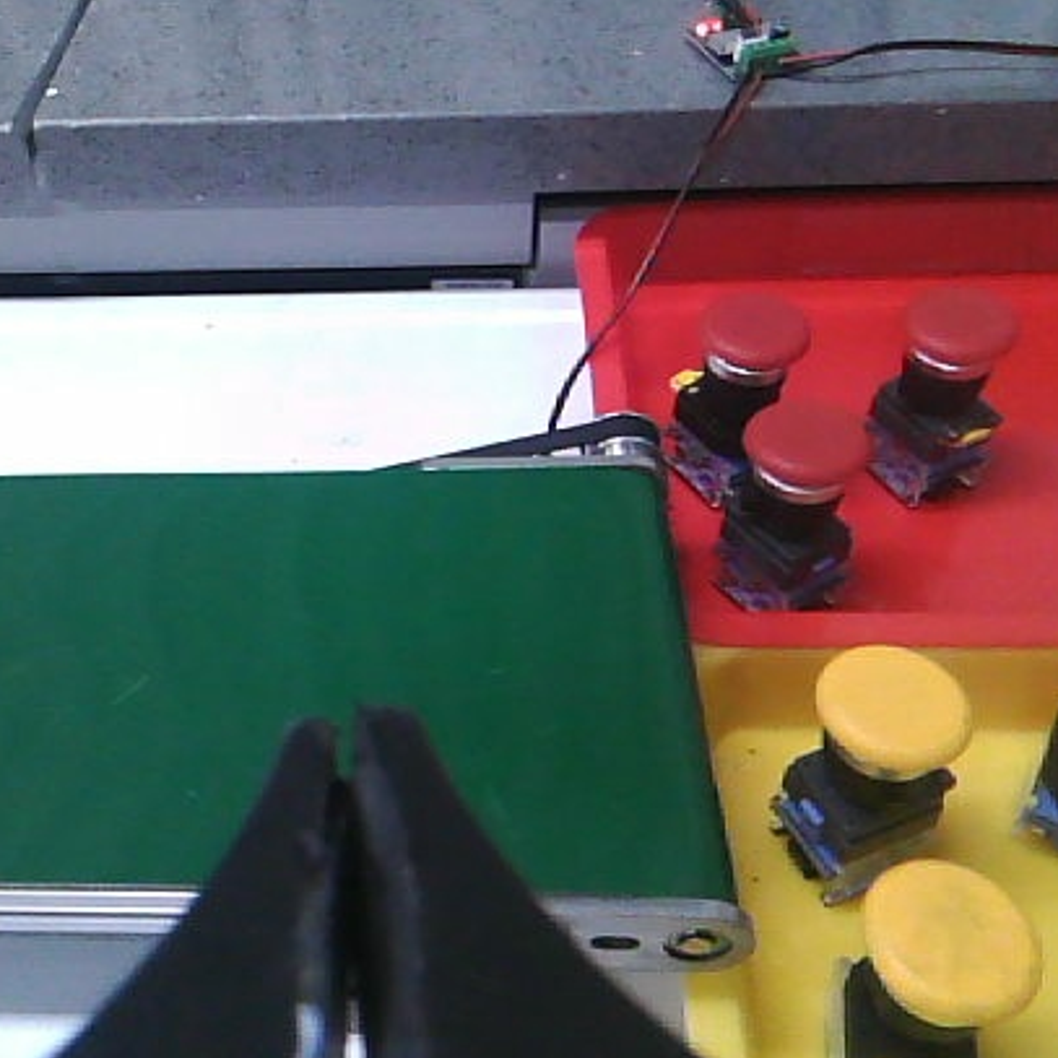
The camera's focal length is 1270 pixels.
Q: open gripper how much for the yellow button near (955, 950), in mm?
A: 36 millimetres
